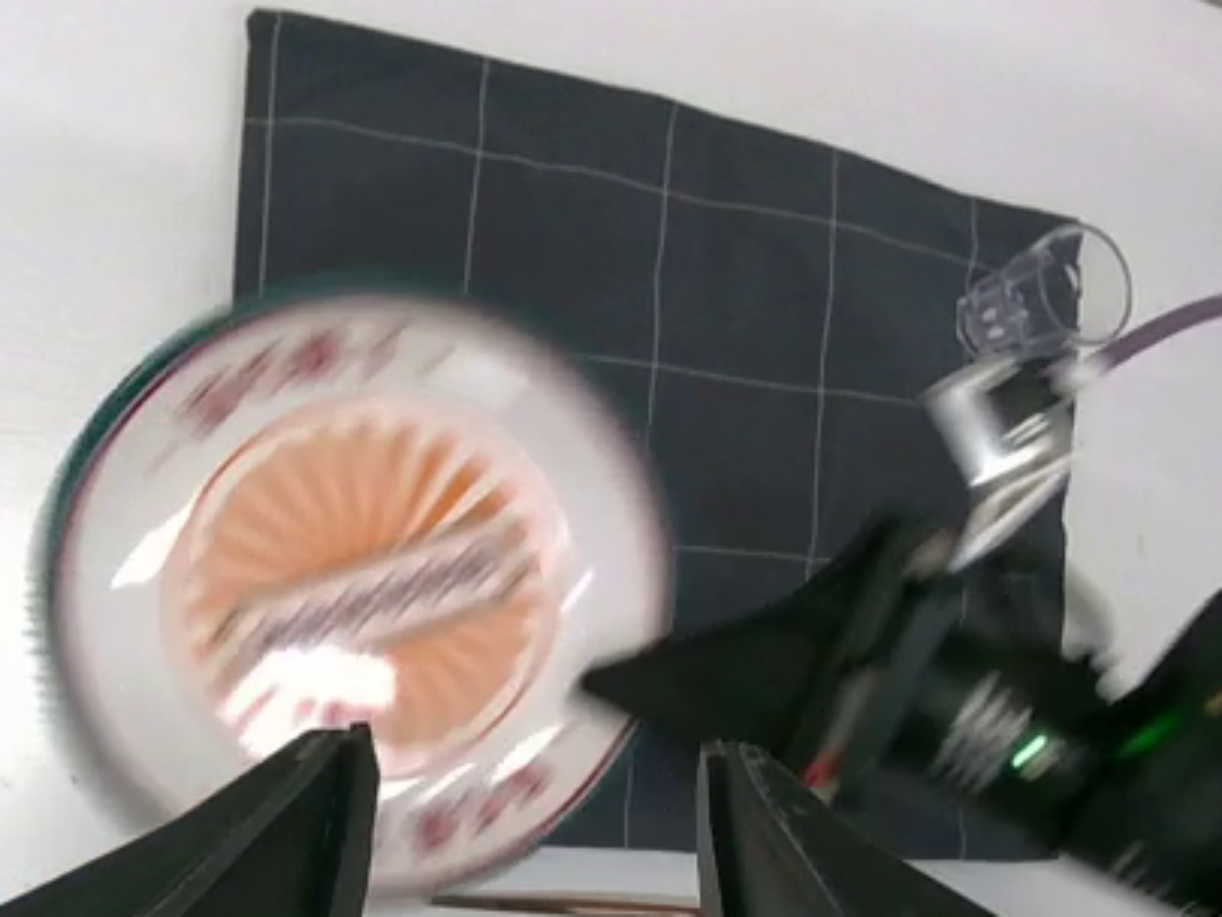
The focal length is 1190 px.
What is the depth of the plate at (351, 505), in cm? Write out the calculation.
True size ≈ 17.3 cm
Edges: (68, 468), (591, 662)
Size in pixels = √((591 − 68)² + (662 − 468)²) = 558 px
Distance from the camera = focal length × true size ÷ size in pixels = 1190 × 17.3 ÷ 558 = 36.9 cm
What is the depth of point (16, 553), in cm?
47.8
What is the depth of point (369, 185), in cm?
53.1
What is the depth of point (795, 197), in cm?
61.1
